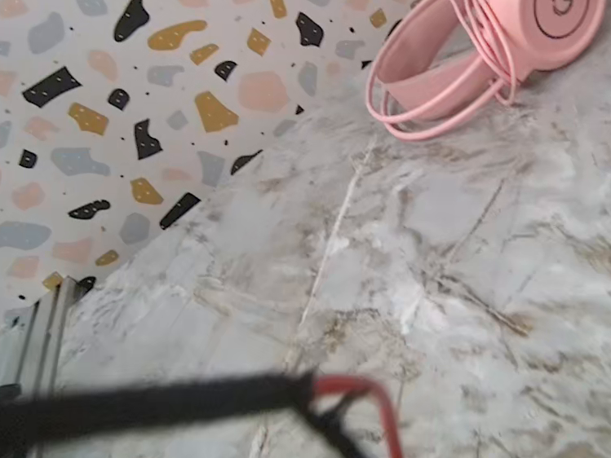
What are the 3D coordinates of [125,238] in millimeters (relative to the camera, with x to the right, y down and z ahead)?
(-212, 8, 742)

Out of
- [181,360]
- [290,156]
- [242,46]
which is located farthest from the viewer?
[242,46]

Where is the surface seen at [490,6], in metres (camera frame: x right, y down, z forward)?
(0.137, -0.155, 0.380)

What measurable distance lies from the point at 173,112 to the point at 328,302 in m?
0.388

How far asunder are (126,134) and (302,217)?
0.297m

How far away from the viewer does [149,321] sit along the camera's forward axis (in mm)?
539

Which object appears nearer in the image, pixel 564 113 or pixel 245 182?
pixel 564 113

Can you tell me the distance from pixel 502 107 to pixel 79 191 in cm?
50.7

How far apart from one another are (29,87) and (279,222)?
331mm

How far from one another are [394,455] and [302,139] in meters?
0.392

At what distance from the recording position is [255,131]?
2.379ft

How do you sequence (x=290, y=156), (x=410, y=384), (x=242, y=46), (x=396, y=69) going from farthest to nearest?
1. (x=242, y=46)
2. (x=290, y=156)
3. (x=396, y=69)
4. (x=410, y=384)

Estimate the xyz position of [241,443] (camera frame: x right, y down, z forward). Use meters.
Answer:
(-0.035, 0.121, 0.358)

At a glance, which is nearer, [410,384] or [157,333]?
[410,384]

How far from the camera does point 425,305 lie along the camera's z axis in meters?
0.334

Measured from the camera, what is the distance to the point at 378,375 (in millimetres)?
322

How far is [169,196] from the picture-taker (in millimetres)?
733

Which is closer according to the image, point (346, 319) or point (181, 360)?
point (346, 319)

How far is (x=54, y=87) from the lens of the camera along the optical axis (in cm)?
66.1

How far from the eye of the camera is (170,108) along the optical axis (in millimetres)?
694

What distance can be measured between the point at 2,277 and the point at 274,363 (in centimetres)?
46.9

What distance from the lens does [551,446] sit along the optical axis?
230mm

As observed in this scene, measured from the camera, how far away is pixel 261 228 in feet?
1.735
